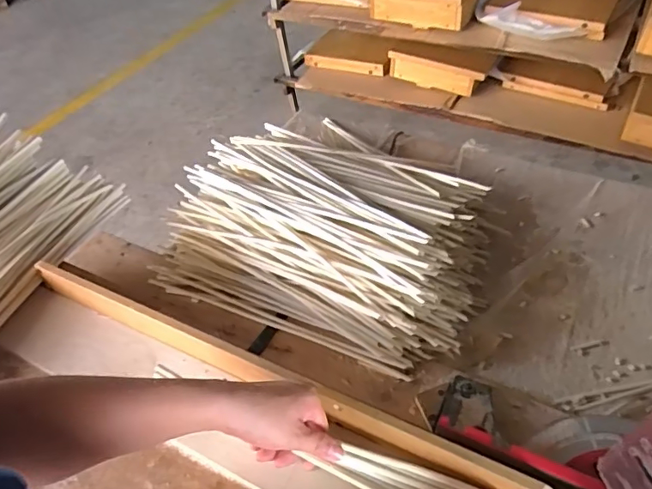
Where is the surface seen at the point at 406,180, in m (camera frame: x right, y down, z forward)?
(0.151, -0.120, 0.960)

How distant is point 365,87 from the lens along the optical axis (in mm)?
2420

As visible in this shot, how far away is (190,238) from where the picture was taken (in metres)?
0.93

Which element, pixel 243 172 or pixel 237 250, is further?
pixel 243 172

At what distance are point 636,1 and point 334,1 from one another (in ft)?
3.62

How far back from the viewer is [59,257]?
782 millimetres

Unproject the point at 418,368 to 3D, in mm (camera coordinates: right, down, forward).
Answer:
(134, 181, 744)

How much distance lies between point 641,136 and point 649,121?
2.19 inches

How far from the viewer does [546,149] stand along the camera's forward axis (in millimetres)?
2284

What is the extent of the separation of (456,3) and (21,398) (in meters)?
1.73

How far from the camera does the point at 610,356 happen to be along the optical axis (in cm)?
75.3

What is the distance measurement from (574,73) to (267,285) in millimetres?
1700

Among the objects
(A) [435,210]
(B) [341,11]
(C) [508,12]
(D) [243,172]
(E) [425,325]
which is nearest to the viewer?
(E) [425,325]

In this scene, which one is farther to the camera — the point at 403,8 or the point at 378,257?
the point at 403,8

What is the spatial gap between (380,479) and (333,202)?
467mm

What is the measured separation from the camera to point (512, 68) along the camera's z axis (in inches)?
80.30

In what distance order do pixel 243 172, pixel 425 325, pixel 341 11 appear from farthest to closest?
pixel 341 11
pixel 243 172
pixel 425 325

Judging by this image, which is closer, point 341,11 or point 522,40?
point 522,40

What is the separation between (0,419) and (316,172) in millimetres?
671

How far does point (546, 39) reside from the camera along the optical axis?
5.594 ft

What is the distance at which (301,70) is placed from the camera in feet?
8.39

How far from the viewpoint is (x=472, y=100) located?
2084 mm

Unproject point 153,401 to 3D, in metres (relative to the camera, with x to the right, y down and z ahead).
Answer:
(-0.157, 0.143, 0.465)
